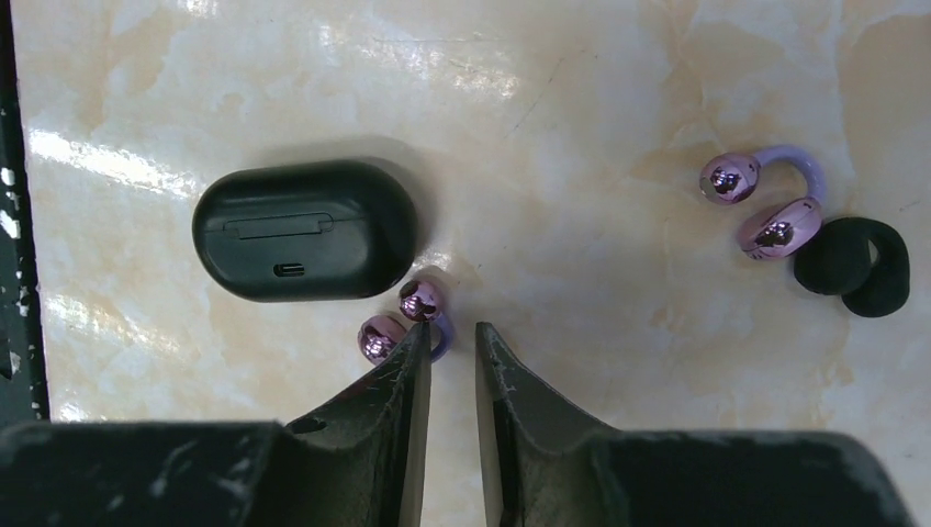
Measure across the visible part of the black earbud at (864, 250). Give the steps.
Real size ≈ 2.0 cm
Edges: (841, 296), (879, 222)
Size in pixels = sqrt((879 - 841)^2 + (296 - 222)^2) = 83 px
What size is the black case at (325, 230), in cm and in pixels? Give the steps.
Real size ≈ 6.4 cm
Edges: (193, 236), (416, 226)
Size in pixels = sqrt((416 - 193)^2 + (236 - 226)^2) = 223 px
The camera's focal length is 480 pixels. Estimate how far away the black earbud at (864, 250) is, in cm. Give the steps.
Distance = focal length * real size / size in pixels = 480 * 2.0 / 83 = 11.6 cm
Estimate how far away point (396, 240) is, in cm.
12.7
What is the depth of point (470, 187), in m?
0.14
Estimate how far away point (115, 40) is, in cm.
14.1
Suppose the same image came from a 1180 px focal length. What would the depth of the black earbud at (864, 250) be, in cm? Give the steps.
Distance = focal length * real size / size in pixels = 1180 * 2.0 / 83 = 28.4 cm
